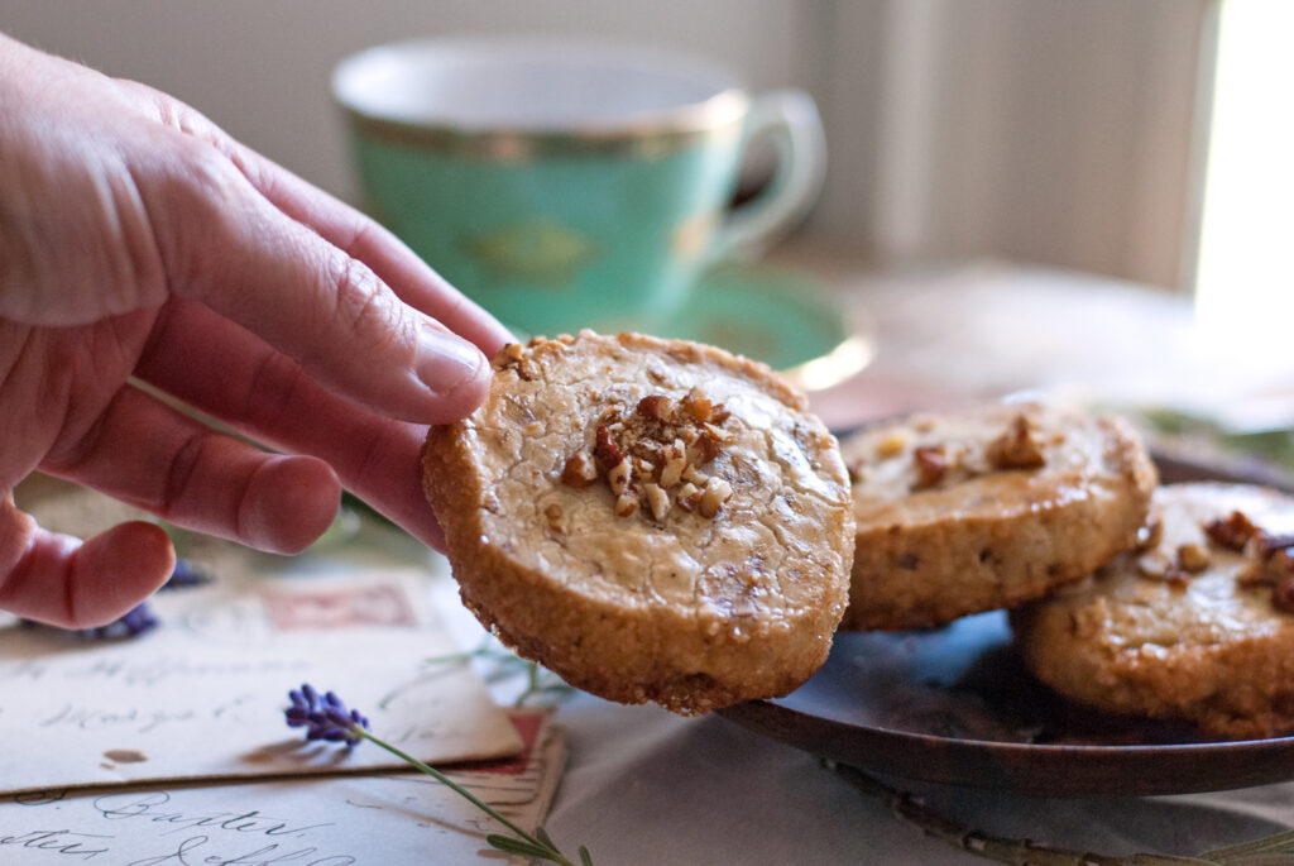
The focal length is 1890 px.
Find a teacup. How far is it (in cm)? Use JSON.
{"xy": [570, 170], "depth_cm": 42.8}
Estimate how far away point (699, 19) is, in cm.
58.4
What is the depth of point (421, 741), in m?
0.31
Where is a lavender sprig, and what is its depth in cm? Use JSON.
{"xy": [324, 716], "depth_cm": 31.0}
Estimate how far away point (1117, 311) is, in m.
0.52
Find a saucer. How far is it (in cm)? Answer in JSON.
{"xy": [776, 324], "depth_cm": 46.5}
